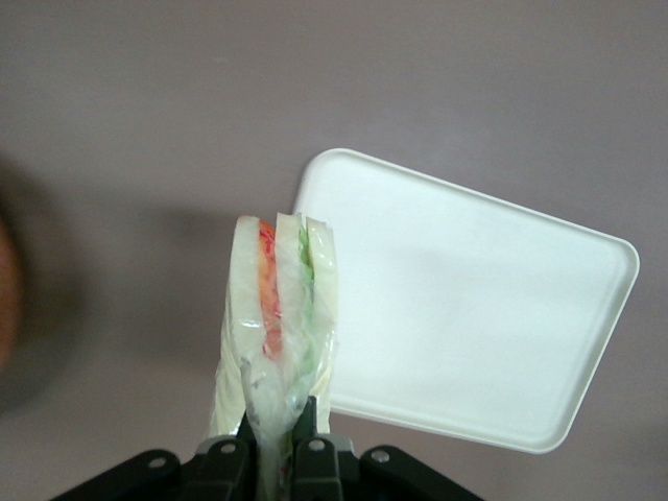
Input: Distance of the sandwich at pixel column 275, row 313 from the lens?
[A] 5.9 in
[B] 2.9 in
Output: [A]
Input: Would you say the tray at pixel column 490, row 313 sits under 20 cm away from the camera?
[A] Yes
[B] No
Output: [B]
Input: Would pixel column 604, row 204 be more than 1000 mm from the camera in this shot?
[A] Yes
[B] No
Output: [B]
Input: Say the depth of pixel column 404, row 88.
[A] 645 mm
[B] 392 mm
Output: [B]
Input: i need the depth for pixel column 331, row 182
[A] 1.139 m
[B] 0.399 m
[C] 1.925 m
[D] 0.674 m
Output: [B]
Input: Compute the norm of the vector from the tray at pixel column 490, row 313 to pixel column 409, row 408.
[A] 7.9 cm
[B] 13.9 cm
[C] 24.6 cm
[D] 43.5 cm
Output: [B]
